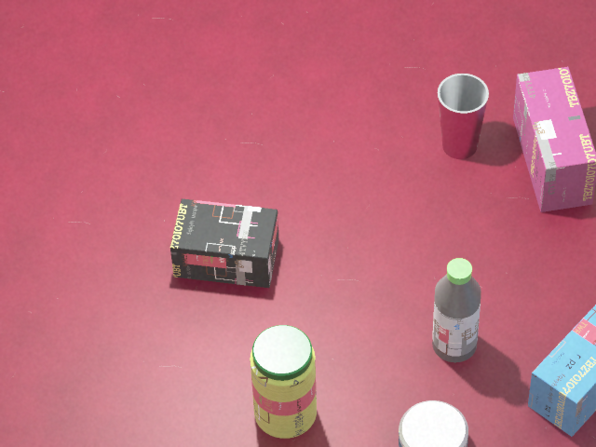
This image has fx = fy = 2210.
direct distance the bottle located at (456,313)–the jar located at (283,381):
0.24 meters
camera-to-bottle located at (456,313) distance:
2.69 meters
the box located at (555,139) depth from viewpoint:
2.86 meters
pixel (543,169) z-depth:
2.85 meters
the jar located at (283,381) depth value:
2.61 meters
